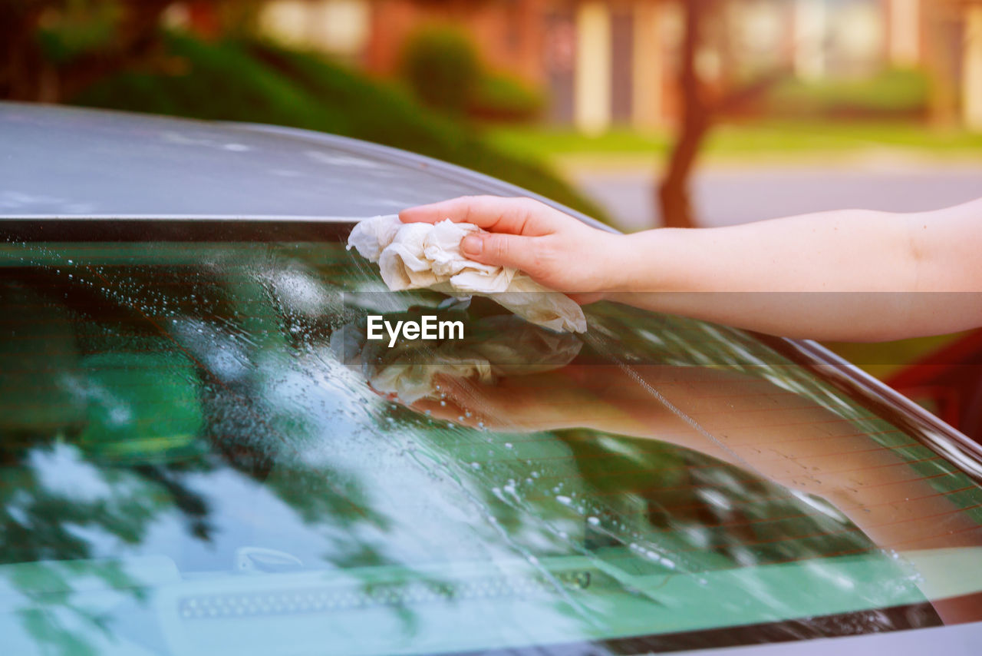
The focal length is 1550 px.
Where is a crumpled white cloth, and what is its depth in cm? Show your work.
Position in the image: (458, 272)
Opposite edges: (354, 228), (585, 321)
Size in the image = sqrt((585 - 354)^2 + (321 - 228)^2) = 249 px
Actual size: about 18.0 cm
Distance from the camera = focal length * actual size / size in the image = 1550 * 18.0 / 249 = 112.0 cm
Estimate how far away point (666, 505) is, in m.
1.07
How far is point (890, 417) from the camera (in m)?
1.21
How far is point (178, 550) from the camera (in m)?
1.00
